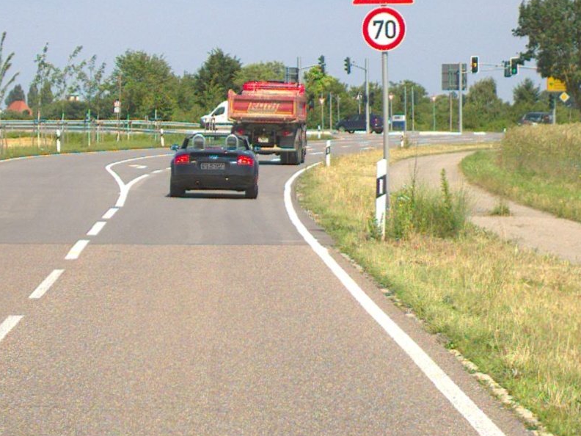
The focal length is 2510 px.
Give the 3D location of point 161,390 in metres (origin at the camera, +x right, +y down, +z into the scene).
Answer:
(-0.73, 0.96, 14.19)

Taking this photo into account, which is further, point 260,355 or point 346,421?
point 260,355

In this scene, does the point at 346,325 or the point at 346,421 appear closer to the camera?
the point at 346,421

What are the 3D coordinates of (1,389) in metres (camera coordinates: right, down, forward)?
(-1.61, 0.95, 14.02)

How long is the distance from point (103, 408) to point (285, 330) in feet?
16.4

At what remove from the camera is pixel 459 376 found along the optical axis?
1486cm

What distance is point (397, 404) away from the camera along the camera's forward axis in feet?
44.1

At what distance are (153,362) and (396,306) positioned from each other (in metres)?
5.13

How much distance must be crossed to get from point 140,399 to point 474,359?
10.3ft

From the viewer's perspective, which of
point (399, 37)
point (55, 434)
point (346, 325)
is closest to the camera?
point (55, 434)

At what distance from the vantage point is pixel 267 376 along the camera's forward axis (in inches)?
581

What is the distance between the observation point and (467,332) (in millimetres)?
17731

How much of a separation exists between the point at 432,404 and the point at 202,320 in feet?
18.2

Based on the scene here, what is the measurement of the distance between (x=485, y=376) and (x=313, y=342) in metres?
2.30

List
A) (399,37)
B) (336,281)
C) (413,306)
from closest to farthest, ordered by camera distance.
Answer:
(413,306), (336,281), (399,37)

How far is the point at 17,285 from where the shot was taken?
22.7 meters

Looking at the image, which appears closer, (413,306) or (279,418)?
(279,418)

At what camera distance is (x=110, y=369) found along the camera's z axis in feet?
49.5

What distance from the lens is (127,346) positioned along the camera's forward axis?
1667 centimetres

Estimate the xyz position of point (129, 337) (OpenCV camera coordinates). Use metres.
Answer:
(-1.12, 0.82, 17.41)

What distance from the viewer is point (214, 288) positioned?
886 inches

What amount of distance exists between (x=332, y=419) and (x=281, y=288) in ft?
32.0

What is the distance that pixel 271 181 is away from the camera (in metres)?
48.9
